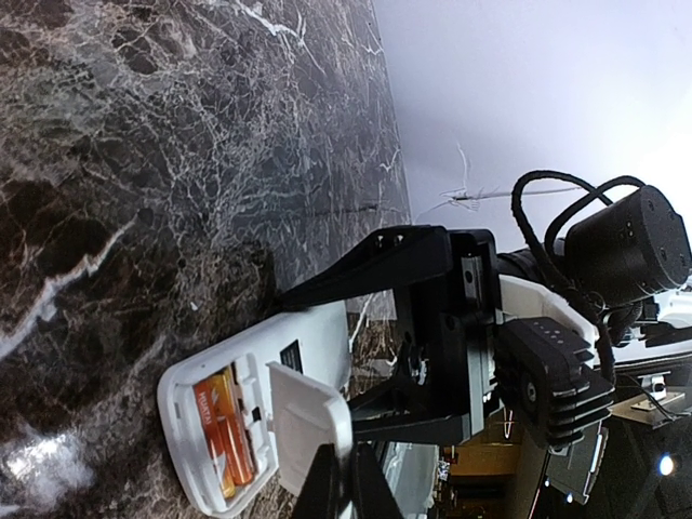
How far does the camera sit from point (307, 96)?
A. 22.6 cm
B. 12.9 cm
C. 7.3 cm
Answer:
A
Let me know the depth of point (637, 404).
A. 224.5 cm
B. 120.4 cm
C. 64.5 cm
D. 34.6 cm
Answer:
C
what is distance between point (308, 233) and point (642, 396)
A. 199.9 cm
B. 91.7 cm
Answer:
B
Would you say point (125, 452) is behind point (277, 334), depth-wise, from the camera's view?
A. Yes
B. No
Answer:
B
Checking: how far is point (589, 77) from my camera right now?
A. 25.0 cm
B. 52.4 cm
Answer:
B
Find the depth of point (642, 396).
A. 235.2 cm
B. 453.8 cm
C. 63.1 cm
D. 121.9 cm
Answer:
C
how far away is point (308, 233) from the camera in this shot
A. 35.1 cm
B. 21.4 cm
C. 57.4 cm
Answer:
B
